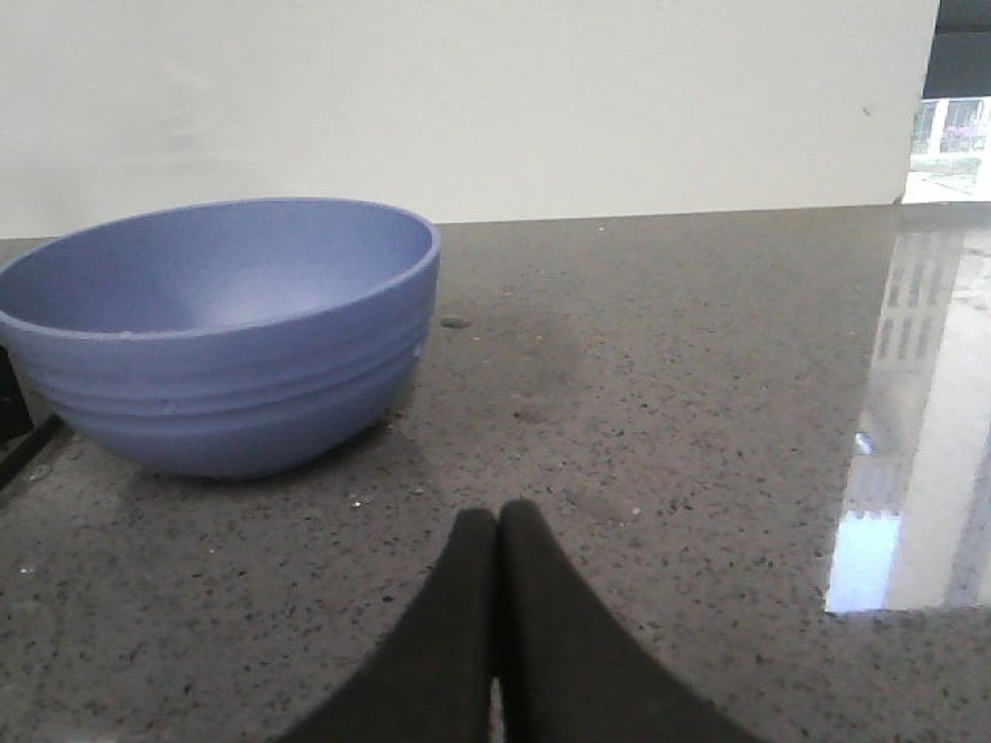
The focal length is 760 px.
how much to nudge the hand left or right for the periwinkle ribbed bowl near (228, 339)
Tell me briefly. Answer: Looks like 7.2 cm to the left.
What up/down adjustment of the end effector, in its own frame, centers it on the periwinkle ribbed bowl near (228, 339)? Answer in a sentence. Answer: Offset is 0.4 cm up.
How far into the scene is the periwinkle ribbed bowl near (228, 339), counting from the camera? Answer in a sentence. Answer: It's roughly 20.3 cm from the lens.
